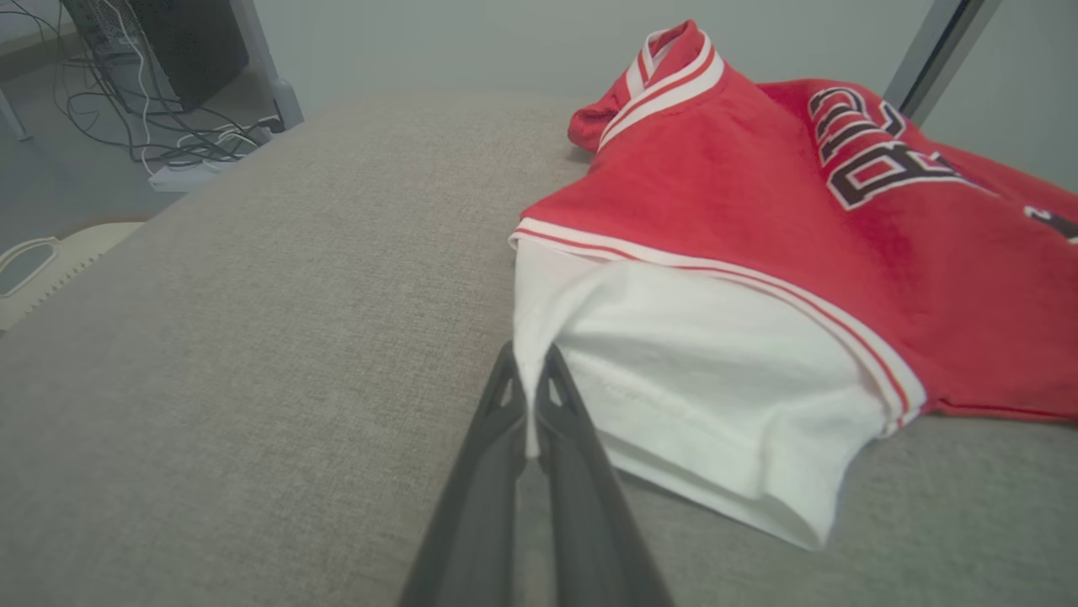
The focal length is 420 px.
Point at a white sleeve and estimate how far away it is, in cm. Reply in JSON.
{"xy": [700, 380], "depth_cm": 12.1}
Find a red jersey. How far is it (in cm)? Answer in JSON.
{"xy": [759, 194], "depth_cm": 17.1}
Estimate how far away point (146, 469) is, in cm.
13.1
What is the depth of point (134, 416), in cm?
14.3
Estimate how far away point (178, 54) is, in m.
1.179
